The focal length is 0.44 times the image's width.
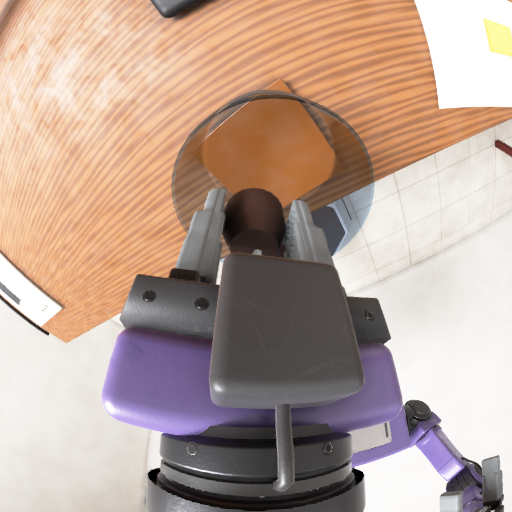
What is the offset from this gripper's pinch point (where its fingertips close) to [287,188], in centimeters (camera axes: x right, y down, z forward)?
(4.4, -6.3, 14.9)

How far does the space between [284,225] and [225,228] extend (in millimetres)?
40

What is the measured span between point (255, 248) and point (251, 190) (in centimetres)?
4.3

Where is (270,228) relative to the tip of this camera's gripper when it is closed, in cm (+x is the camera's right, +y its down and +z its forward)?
(0.8, 1.5, -1.7)

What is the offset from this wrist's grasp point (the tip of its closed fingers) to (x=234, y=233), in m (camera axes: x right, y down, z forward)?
(-0.014, 0.018, -0.016)

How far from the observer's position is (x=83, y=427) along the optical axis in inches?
50.43

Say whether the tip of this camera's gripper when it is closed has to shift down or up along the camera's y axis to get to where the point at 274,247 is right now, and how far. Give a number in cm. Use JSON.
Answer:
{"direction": "down", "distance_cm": 2.6}

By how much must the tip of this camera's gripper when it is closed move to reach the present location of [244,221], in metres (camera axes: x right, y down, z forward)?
(-0.008, 0.010, -0.017)

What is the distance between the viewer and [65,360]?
4.943 feet

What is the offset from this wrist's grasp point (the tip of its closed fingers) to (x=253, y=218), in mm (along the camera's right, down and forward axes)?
(-2, 9, -18)

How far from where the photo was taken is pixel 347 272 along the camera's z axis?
1.562 m

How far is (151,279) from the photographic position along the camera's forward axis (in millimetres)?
71

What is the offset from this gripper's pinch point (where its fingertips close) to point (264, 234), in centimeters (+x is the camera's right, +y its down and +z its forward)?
(0.5, 1.9, -1.8)

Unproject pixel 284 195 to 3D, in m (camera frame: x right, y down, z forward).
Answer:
(0.041, -0.087, 0.312)

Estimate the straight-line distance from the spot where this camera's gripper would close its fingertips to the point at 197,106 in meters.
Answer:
0.188

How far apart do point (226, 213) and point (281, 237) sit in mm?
41

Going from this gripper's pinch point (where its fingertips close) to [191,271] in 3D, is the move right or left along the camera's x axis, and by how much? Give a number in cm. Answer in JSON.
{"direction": "left", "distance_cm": 2.6}

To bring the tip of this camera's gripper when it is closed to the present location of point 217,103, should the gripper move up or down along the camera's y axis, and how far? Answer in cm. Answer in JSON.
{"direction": "up", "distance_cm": 15.6}

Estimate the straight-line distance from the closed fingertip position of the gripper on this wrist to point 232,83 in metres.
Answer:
0.186

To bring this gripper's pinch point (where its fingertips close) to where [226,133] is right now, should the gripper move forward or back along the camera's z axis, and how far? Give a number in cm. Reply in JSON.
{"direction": "forward", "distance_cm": 9.4}
